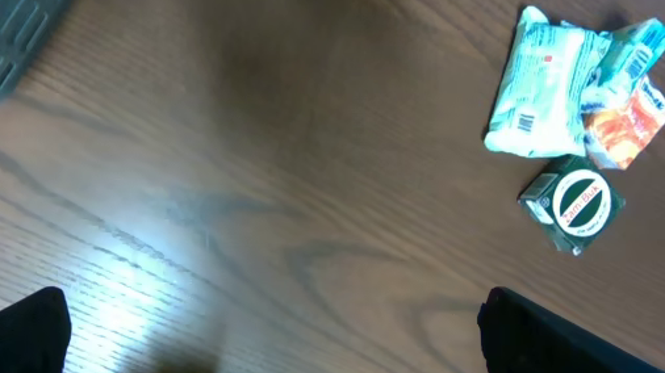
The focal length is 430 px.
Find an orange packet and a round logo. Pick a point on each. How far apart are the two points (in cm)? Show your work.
Orange packet: pixel (626, 122), depth ≈ 35.1 cm
Round logo: pixel (573, 204), depth ≈ 35.3 cm
Difference in the image plane ≈ 8.0 cm
Depth difference = 35.3 - 35.1 = 0.2 cm
Straight-line distance = √(difference in the image plane² + depth difference²) = √(8.0² + 0.2²) = 8.0 cm
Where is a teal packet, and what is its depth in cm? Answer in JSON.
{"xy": [543, 91], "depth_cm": 34.2}
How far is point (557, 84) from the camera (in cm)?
33.9
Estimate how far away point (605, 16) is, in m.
0.382
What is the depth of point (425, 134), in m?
0.357
